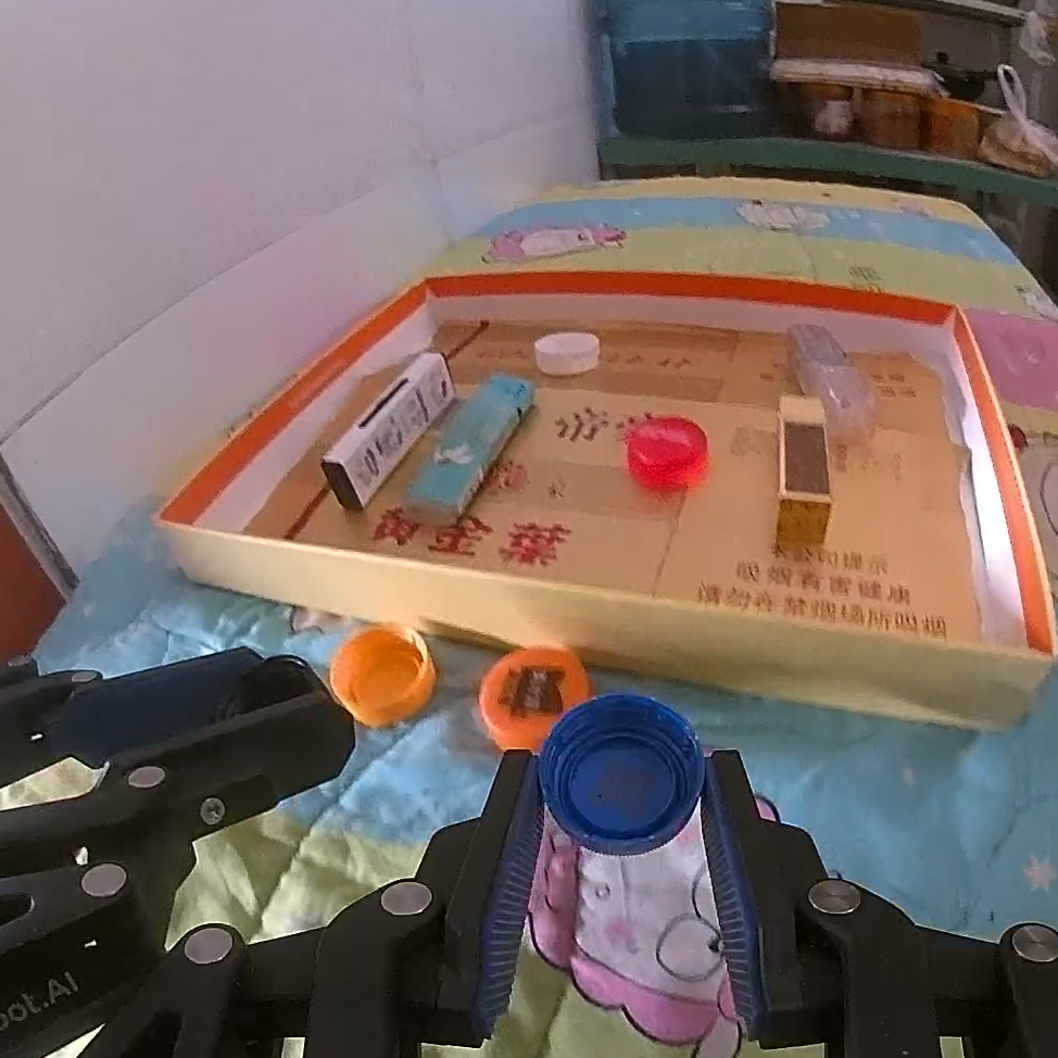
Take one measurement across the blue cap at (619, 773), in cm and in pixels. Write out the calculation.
True size ≈ 3.0 cm
Edge pixels: (591, 850), (648, 698)
Apparent size = √((648 - 591)² + (850 - 698)²) = 162 px
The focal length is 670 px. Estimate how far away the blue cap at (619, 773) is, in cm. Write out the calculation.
Distance from the camera = focal length · true size / apparent size = 670 · 3.0 / 162 = 12.4 cm
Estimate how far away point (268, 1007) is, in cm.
6.2
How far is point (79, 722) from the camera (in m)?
0.108
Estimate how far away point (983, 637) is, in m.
0.184
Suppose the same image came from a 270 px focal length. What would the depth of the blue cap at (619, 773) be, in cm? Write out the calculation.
Distance from the camera = focal length · true size / apparent size = 270 · 3.0 / 162 = 5.0 cm
